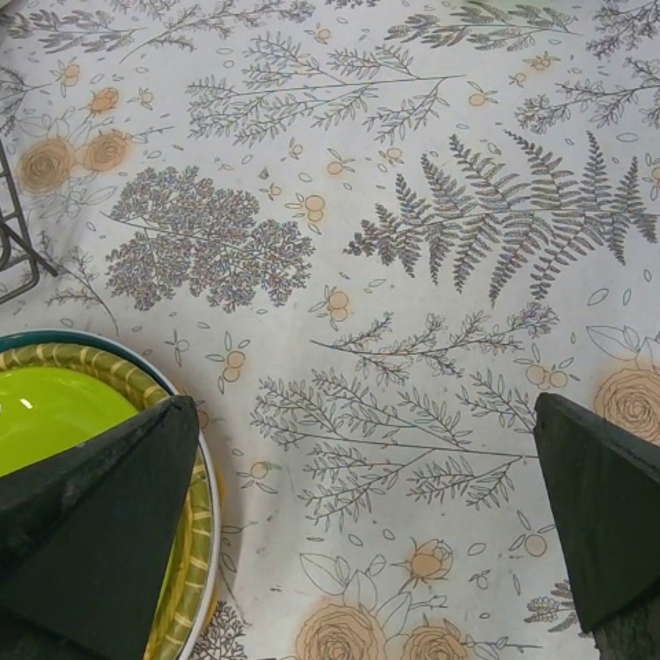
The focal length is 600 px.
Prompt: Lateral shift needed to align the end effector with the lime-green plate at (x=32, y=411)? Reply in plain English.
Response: Estimate: 15.6 cm left.

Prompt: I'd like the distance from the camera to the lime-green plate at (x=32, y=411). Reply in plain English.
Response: That's 27.6 cm.

